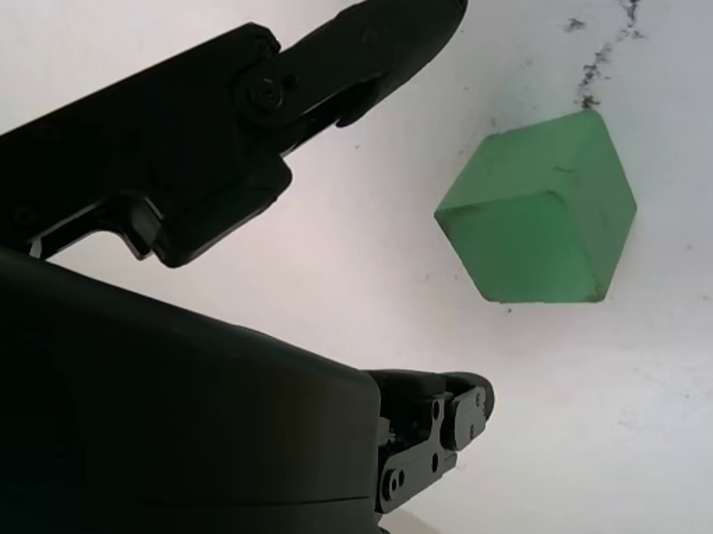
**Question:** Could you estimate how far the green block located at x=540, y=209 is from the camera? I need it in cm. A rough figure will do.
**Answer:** Looking through the camera, the green block located at x=540, y=209 is about 17 centimeters away.

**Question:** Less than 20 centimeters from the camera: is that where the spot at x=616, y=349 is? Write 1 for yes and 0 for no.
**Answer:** 0

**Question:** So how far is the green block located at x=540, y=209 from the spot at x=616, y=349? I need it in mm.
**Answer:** The actual distance between the green block located at x=540, y=209 and the spot at x=616, y=349 is close to 136 millimeters.

